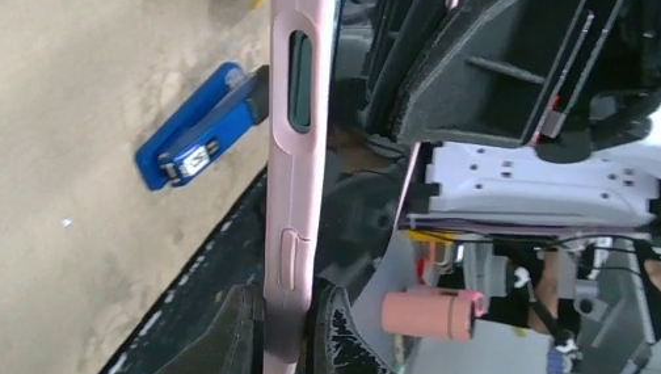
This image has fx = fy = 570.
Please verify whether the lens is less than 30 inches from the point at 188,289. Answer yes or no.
Yes
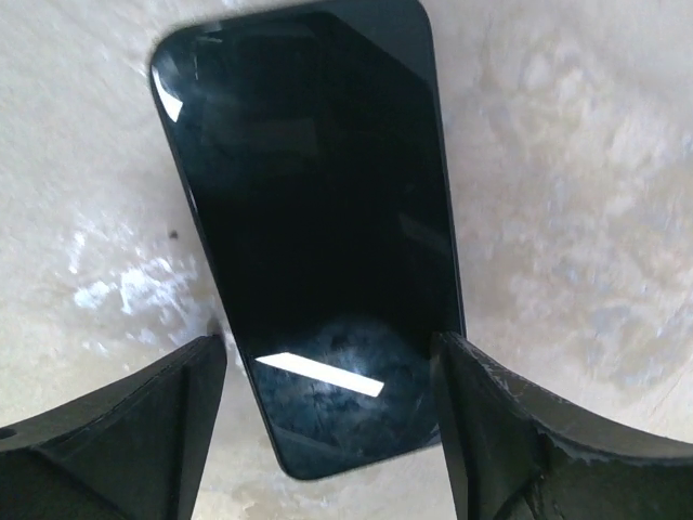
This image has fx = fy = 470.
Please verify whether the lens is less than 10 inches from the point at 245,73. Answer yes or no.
Yes
